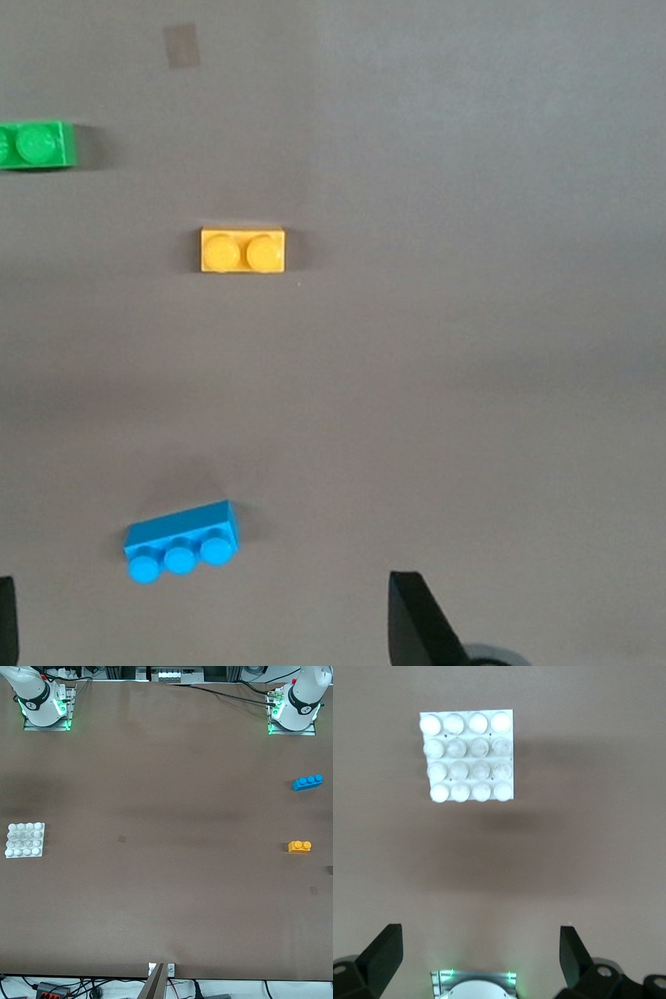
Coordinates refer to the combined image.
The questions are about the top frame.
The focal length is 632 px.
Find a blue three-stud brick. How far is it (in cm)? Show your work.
Pixel: (179, 539)
Edges: (126, 557), (237, 528)
Size in pixels = √((237 - 126)² + (557 - 528)²) = 115 px
Physical size ≈ 10.0 cm
Depth = focal length · physical size / size in pixels = 632 · 10.0 / 115 = 55.0 cm
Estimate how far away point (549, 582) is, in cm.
61.6
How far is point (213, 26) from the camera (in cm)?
45.7
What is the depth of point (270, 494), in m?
0.575
